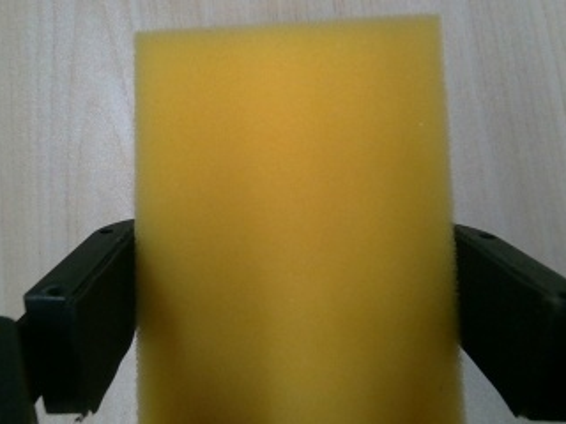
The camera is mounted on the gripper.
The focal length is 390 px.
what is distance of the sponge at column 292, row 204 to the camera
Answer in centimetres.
The z-distance from the camera to the sponge at column 292, row 204 is 7.1 centimetres.

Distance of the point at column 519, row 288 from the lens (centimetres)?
The point at column 519, row 288 lies at roughly 6.9 centimetres from the camera.

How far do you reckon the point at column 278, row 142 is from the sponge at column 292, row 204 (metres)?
From the point at column 278, row 142 to the sponge at column 292, row 204 it is 0.012 metres.

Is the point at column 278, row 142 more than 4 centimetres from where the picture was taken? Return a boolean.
true

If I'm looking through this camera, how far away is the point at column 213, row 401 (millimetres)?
The distance between the lens and the point at column 213, row 401 is 71 millimetres.

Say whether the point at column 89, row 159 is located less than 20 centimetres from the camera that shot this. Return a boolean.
true

